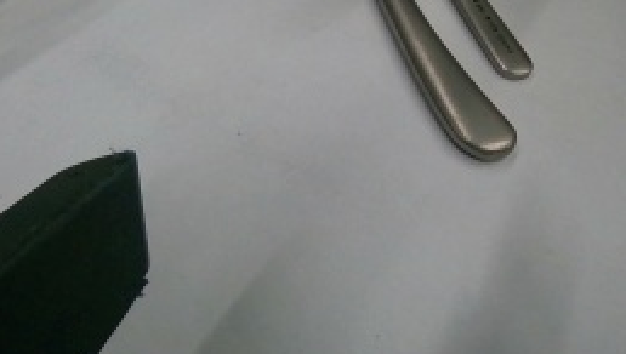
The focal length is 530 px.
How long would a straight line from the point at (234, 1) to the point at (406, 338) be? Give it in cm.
13 cm
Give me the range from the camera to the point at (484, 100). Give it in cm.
16 cm
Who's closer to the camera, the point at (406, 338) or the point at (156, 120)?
the point at (406, 338)
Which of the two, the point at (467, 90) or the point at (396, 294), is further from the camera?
the point at (467, 90)
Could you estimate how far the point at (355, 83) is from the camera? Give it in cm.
17 cm
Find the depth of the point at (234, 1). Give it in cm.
18 cm
